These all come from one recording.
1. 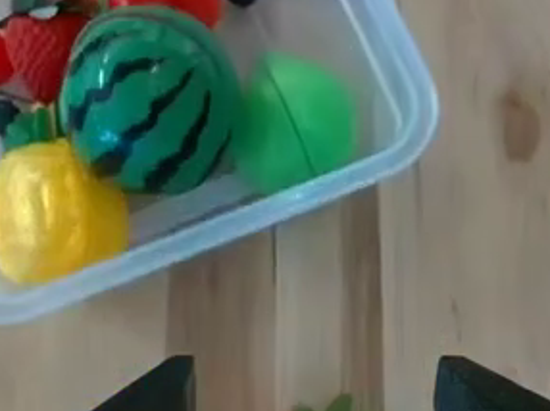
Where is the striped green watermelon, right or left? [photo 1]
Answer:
Left.
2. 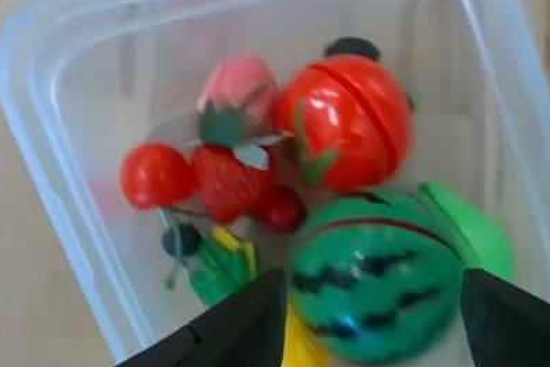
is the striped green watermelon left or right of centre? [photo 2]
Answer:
Right.
